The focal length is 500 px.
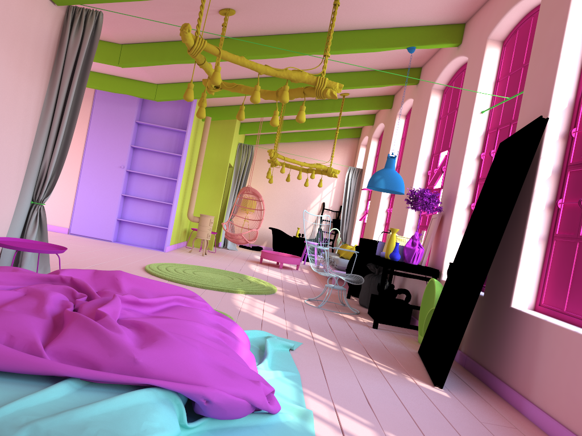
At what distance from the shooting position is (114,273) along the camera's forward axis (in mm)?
3422

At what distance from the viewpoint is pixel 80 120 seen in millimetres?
9474

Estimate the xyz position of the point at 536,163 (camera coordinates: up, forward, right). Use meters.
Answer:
(0.50, 4.18, 2.04)

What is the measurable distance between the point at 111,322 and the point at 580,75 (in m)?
4.05

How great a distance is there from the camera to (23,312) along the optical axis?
8.06 ft

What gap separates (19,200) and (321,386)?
3.41 meters

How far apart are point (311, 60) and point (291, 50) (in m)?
1.30

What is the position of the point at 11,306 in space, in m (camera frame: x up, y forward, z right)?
(-0.41, 2.49, -1.39)

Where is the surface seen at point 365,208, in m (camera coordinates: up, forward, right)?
(0.40, 12.89, 1.90)

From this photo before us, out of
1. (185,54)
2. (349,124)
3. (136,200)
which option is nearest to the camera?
(185,54)

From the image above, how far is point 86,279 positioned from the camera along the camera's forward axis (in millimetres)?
3389

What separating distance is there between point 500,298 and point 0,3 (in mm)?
4759

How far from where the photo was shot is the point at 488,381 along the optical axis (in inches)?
167

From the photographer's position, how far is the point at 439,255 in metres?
6.10

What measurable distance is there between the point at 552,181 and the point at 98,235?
25.9ft

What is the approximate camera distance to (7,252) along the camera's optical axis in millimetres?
4724

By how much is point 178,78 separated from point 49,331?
269 inches

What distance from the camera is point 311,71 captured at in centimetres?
861

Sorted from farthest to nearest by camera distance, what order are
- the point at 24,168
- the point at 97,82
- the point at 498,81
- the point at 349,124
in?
the point at 349,124
the point at 97,82
the point at 498,81
the point at 24,168

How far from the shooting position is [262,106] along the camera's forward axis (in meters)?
10.8

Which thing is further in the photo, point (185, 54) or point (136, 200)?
point (136, 200)

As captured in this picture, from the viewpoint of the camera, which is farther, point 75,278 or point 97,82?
point 97,82

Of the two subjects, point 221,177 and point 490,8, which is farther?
point 221,177
